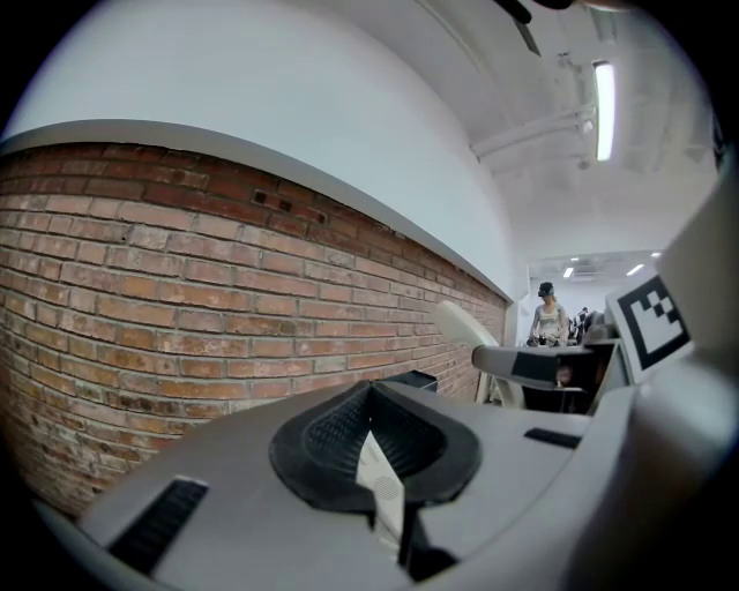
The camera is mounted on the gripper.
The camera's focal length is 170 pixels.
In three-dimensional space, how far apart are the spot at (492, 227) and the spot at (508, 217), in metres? 1.773m
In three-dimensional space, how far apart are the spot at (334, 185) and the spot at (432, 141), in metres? 0.841m
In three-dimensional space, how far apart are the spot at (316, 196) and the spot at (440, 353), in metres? 1.028m
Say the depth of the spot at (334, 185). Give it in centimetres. 44.1cm
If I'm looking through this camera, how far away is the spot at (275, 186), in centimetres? 43.9cm
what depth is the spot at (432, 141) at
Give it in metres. 0.798m
